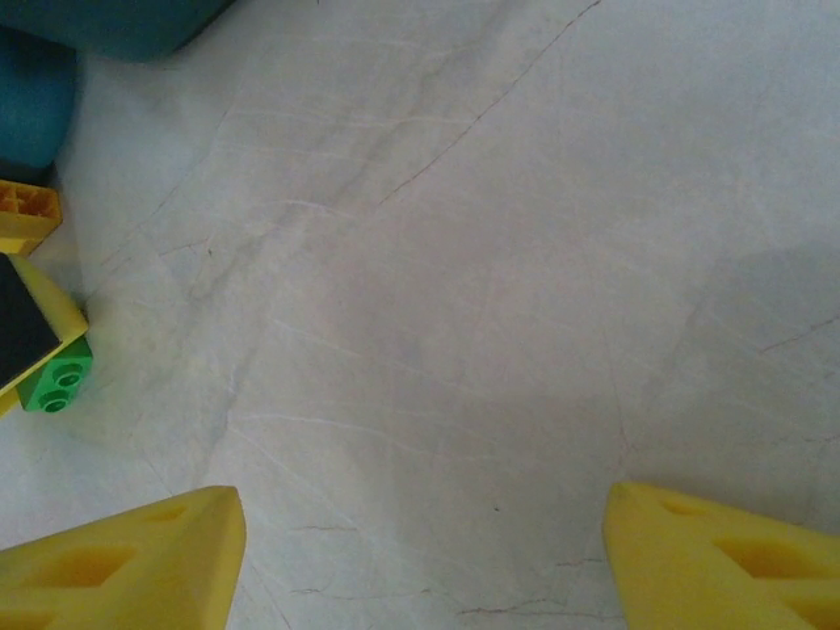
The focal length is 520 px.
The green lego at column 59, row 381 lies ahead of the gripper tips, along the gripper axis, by 96mm.
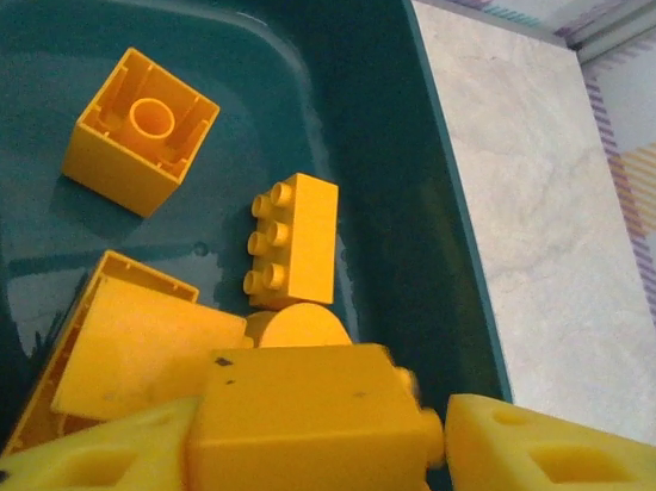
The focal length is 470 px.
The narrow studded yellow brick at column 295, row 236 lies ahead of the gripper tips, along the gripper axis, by 88mm.
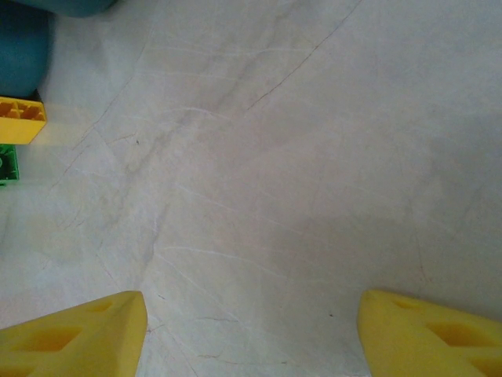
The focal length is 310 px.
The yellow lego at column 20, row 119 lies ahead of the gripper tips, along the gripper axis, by 128mm.
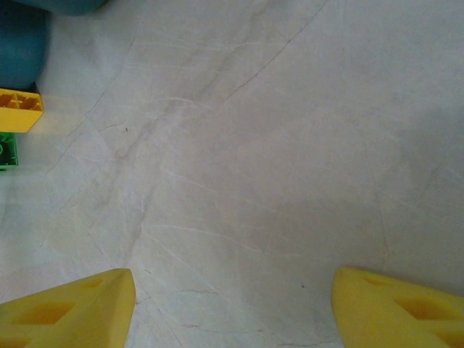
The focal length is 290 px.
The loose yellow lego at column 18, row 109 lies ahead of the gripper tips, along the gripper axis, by 129mm.
